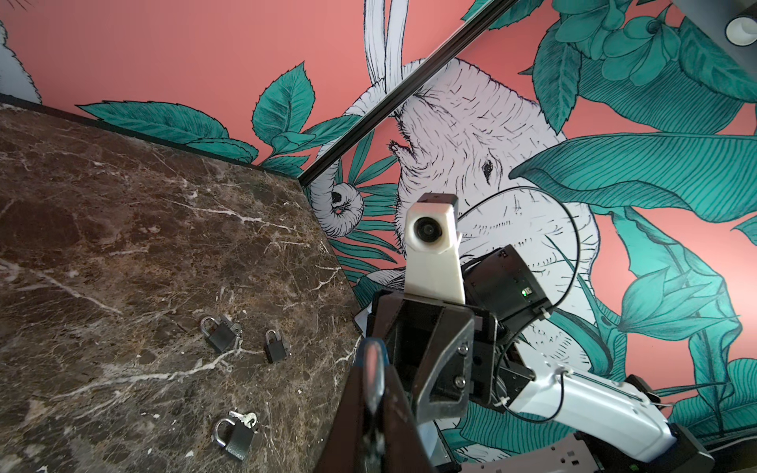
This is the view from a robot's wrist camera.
### Along the approach direction, how far is the grey padlock @ (x=235, y=447) past the fingertips?
A: 3 cm
B: 12 cm
C: 7 cm
D: 5 cm
B

### How should I move — left/right, up/down — so the gripper aims at the grey padlock @ (x=235, y=447)?
A: 16 cm right, 28 cm down
B: 16 cm left, 28 cm down
C: 16 cm right, 28 cm up
D: 16 cm left, 28 cm up
B

